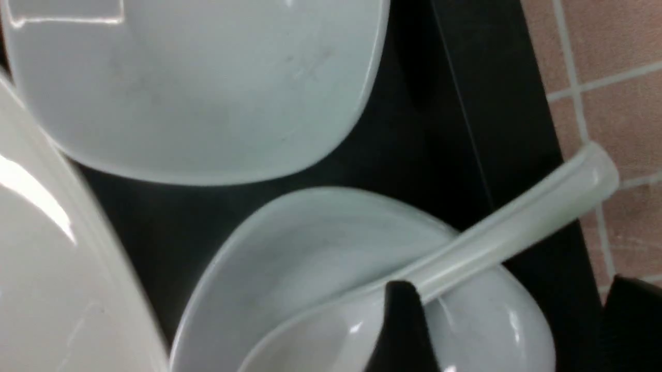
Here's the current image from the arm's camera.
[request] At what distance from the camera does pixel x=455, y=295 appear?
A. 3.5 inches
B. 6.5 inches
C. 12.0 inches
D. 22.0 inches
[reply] B
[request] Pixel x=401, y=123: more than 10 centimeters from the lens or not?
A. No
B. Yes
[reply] B
